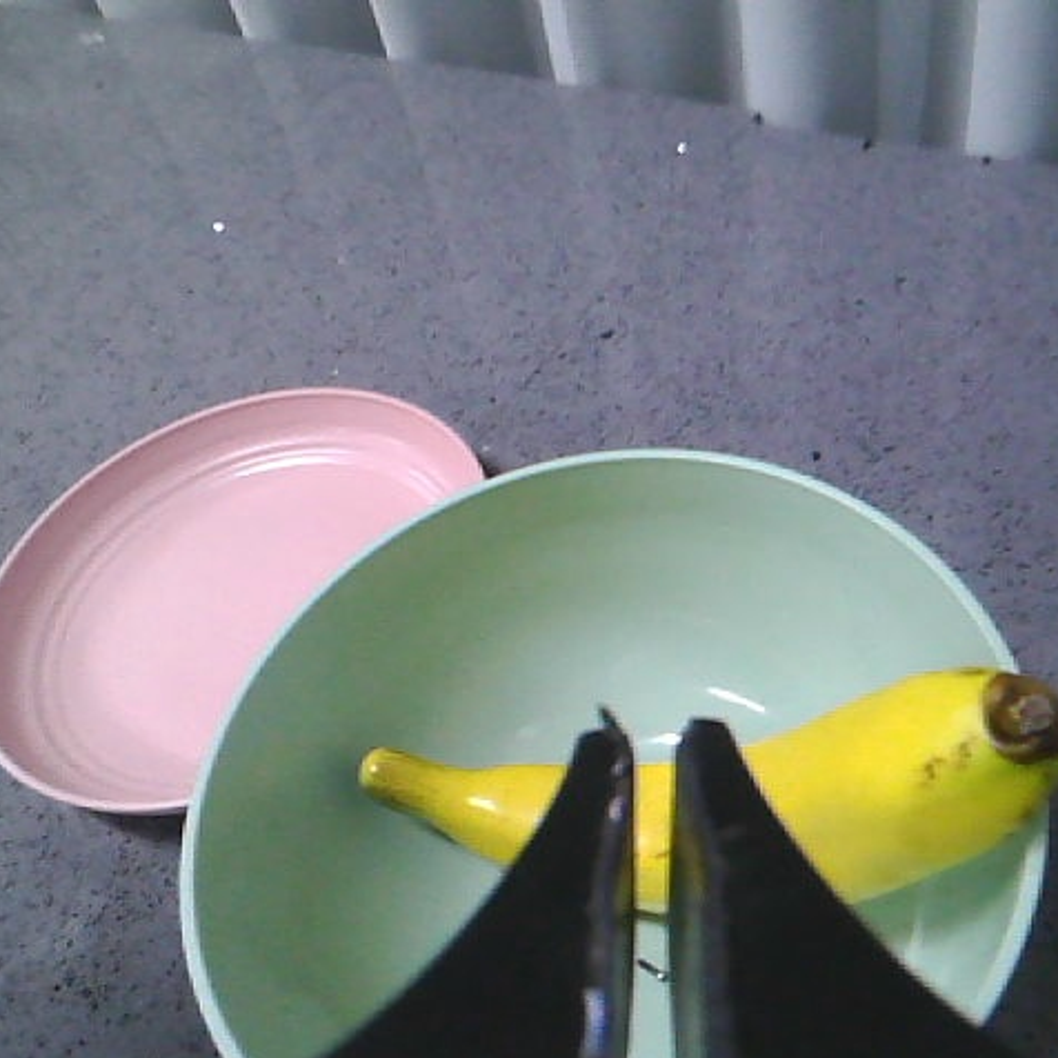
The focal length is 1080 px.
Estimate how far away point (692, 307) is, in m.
0.52
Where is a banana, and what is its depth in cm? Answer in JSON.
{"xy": [801, 779], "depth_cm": 25.3}
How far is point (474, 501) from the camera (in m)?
0.32
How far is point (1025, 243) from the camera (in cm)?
51.9
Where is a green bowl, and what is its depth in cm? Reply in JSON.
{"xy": [356, 667], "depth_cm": 31.6}
